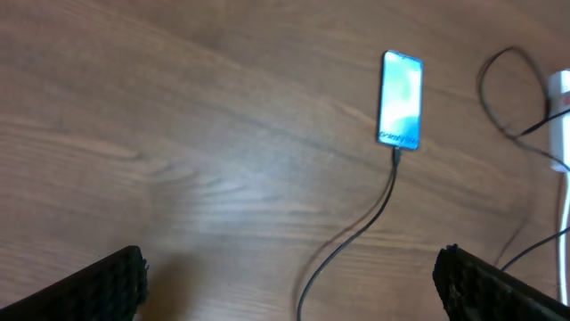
the phone measured length (cm): 15.9
